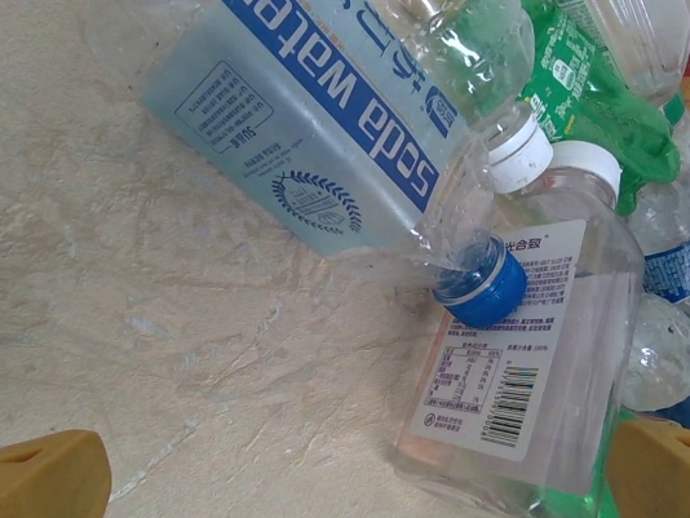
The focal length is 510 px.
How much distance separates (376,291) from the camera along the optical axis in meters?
0.201

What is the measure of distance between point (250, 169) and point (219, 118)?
0.060 ft

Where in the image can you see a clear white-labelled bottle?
[522, 345]

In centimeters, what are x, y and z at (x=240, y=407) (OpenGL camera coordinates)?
(-3.4, -4.8, -16.3)

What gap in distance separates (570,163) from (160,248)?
16.5 cm

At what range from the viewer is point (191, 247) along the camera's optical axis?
0.159 meters

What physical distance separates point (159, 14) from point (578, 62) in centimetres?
19.6

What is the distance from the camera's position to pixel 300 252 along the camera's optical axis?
0.182 meters

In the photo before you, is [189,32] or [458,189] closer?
[189,32]

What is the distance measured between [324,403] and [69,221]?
103mm

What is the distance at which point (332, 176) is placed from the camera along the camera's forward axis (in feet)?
0.438

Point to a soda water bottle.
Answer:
(315, 100)

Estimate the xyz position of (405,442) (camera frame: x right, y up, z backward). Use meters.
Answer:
(0.024, -0.074, -0.200)

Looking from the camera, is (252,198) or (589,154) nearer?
(252,198)

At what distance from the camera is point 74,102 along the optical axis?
144mm

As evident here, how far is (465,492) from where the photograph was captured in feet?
0.571

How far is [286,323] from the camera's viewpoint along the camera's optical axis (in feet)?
0.577

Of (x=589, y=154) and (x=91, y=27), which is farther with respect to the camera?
(x=589, y=154)

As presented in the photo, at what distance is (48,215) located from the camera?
0.137 m
